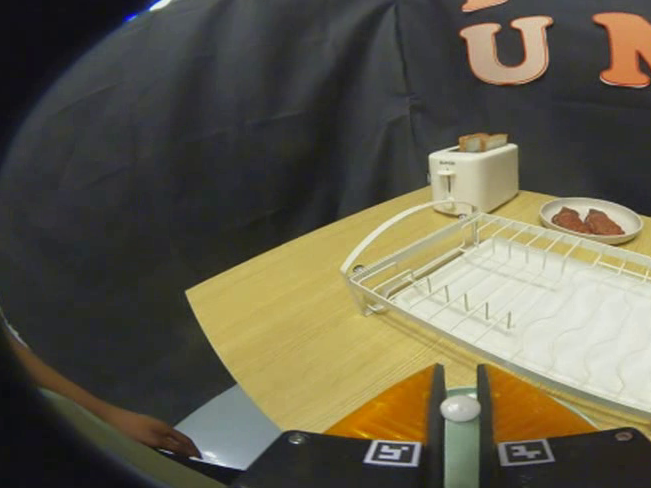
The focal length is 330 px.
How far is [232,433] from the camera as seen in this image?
3.561 ft

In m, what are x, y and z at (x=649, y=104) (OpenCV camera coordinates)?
(0.620, -0.370, 0.368)

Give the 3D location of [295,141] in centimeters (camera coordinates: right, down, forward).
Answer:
(-11.7, -36.7, 100.9)

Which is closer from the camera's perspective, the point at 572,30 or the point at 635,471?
the point at 635,471

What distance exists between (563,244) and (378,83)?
2.868 ft

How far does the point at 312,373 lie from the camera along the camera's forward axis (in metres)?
0.374

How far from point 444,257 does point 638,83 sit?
619 mm

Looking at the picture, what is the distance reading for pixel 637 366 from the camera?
19.7 cm

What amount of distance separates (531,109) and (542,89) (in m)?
0.073

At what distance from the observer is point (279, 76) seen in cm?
89.3

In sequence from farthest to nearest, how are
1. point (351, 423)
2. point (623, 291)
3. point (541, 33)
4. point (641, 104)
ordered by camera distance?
point (541, 33)
point (641, 104)
point (623, 291)
point (351, 423)

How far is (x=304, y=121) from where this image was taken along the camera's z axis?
3.253 feet

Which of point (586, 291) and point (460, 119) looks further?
point (460, 119)

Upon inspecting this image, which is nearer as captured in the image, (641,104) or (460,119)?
(641,104)

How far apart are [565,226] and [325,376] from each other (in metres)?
0.502

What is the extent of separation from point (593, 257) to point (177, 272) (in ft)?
3.652

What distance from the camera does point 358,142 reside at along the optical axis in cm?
108.3

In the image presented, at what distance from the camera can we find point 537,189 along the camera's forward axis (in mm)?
746

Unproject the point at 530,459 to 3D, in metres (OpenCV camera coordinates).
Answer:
(0.042, 0.059, 0.050)

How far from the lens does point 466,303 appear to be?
1.276 feet

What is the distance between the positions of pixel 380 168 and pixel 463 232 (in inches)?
24.75

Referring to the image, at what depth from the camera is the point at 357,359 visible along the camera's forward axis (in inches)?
14.78

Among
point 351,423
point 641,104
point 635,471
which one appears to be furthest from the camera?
point 641,104
